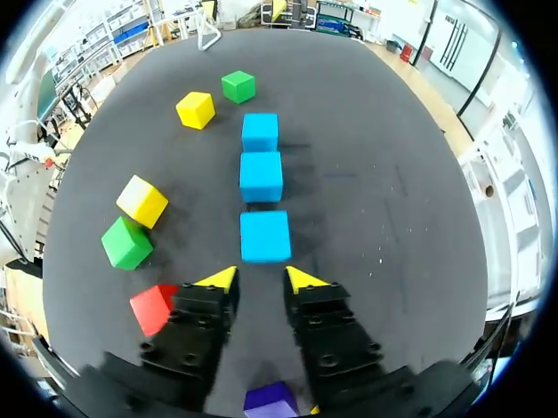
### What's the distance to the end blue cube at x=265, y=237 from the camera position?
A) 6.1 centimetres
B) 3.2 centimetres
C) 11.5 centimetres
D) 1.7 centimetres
C

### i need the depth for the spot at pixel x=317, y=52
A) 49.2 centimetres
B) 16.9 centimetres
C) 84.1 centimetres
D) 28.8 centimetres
D

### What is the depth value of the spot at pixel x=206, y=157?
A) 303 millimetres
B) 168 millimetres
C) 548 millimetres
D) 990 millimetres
B

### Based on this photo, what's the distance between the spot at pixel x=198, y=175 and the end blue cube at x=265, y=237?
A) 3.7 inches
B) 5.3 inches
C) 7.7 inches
A

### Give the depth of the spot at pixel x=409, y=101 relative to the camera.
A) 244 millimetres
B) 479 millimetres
A

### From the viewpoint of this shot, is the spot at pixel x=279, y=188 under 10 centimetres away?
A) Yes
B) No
B

